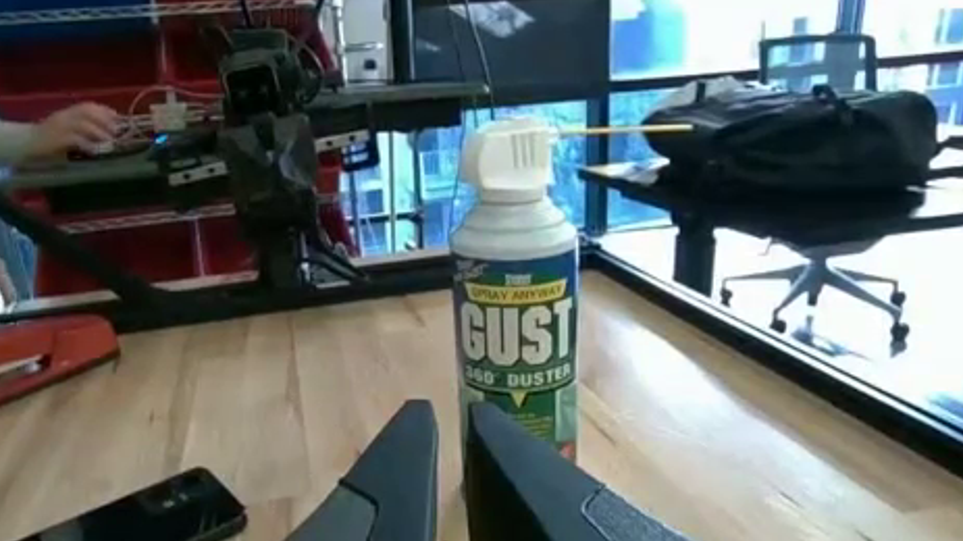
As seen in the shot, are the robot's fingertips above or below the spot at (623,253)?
Below.
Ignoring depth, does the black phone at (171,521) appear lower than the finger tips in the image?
Yes.
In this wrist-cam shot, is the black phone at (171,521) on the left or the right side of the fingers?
Left.
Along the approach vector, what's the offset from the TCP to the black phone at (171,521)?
22.5cm.
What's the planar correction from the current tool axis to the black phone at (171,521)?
14.4cm to the left and 19.1cm down.
